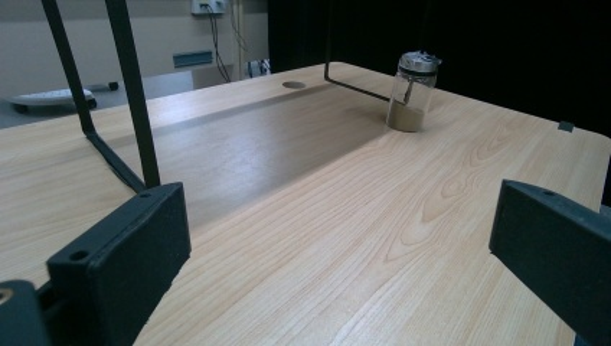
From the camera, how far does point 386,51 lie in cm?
139.8

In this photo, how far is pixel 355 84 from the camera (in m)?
0.718

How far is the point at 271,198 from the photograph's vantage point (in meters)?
0.341

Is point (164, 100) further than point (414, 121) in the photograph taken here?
Yes

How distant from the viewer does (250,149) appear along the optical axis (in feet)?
1.417

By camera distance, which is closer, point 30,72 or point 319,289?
point 319,289

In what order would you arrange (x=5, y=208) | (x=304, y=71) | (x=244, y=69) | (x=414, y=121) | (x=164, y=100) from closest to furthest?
(x=5, y=208), (x=414, y=121), (x=164, y=100), (x=304, y=71), (x=244, y=69)

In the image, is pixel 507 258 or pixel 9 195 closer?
pixel 507 258

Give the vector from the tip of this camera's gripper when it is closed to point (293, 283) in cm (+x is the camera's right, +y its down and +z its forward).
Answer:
(-2.0, 8.0, 13.6)

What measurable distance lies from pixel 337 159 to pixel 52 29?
1.208 ft

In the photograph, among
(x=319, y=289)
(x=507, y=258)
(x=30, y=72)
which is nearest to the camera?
(x=507, y=258)

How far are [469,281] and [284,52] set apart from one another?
1688mm

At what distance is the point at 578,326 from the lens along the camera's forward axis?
0.246 feet

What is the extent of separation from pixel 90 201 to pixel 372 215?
0.956 feet

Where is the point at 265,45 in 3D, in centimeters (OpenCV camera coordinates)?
(-25.1, -80.3, 195.6)

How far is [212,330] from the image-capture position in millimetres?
212

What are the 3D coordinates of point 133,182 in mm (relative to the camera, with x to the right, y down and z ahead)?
(-190, 9, 343)

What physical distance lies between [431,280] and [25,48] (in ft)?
5.242

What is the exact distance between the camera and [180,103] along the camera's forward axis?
1.820 feet

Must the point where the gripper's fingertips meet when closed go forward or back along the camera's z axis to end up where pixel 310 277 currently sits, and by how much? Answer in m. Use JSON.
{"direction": "forward", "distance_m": 0.142}

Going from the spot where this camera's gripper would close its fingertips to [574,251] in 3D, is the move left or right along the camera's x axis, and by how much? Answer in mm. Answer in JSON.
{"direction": "right", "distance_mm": 56}

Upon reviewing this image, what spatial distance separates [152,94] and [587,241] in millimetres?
2397

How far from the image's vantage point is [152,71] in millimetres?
1569

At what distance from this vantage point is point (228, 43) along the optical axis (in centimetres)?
178.1

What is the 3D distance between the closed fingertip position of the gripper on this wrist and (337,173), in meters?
0.282

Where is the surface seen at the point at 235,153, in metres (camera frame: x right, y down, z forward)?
(-0.094, -0.027, 0.419)

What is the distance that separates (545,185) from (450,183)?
132 millimetres
